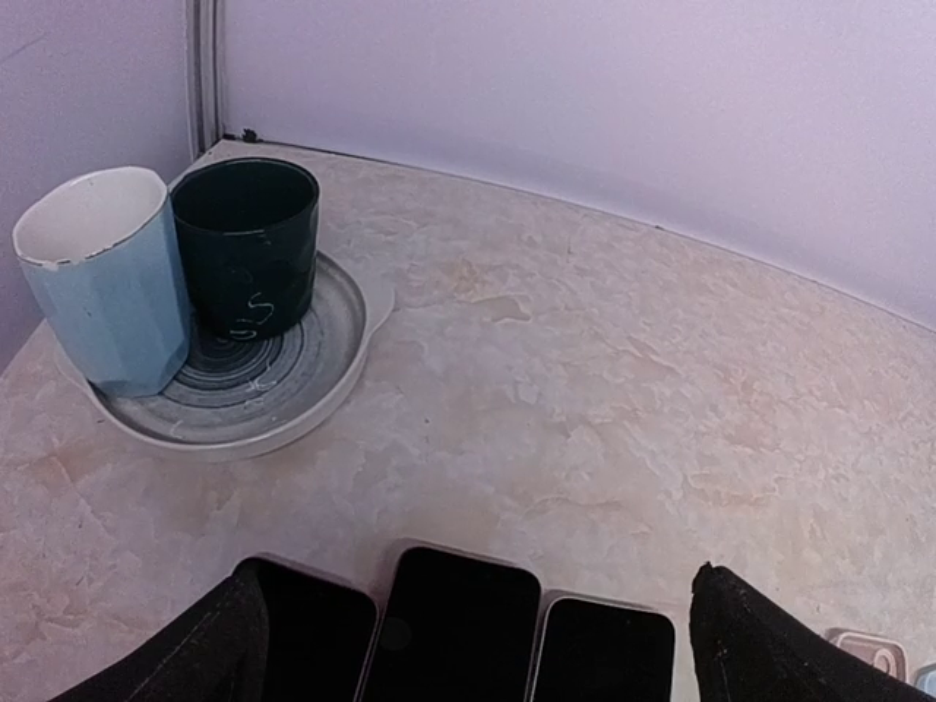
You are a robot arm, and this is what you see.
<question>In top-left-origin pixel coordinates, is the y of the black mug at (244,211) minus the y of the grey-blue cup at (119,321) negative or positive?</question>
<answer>negative</answer>
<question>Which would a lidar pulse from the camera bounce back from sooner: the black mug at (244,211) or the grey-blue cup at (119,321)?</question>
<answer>the grey-blue cup</answer>
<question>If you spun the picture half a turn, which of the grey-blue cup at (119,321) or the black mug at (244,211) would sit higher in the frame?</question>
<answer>the grey-blue cup</answer>
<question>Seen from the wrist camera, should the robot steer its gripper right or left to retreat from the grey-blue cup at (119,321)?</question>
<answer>right</answer>
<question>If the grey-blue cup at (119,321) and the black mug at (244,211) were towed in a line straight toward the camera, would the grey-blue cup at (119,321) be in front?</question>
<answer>yes</answer>
